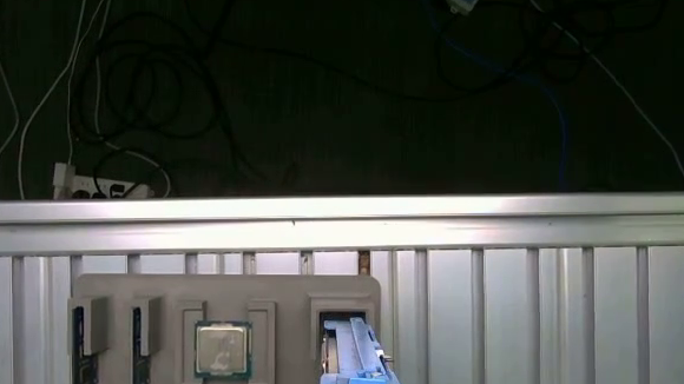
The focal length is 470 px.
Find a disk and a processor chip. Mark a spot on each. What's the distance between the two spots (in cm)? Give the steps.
Disk: at (355, 349), depth ≈ 19.6 cm
Processor chip: at (223, 349), depth ≈ 30.3 cm
Offset in the image plane ≈ 8.4 cm
Depth offset = 30.3 - 19.6 = 10.7 cm
Straight-line distance = √(offset in the image plane² + depth offset²) = √(8.4² + 10.7²) = 13.6 cm
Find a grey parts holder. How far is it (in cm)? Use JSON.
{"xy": [287, 293], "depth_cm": 31.6}
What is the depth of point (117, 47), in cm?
114.9
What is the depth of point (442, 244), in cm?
32.7
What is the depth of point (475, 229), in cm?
32.8
